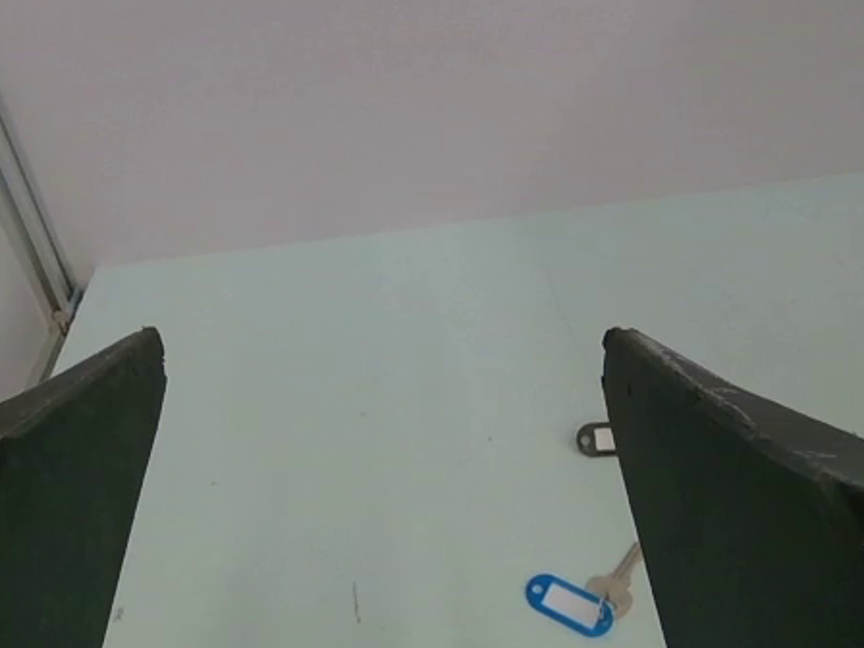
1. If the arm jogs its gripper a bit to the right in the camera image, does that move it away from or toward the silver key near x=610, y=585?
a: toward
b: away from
a
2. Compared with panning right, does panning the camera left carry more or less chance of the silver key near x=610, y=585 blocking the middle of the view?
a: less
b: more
a
